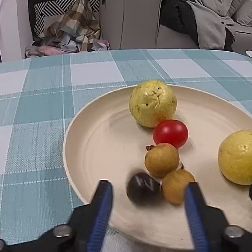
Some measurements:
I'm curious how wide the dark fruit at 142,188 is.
~30 mm

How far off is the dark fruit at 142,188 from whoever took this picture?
~190 mm

